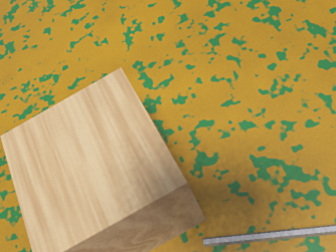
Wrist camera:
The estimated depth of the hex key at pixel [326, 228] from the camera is 14 cm.
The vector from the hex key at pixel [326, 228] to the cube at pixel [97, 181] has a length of 9 cm.
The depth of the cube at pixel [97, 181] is 11 cm.
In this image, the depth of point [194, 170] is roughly 16 cm.
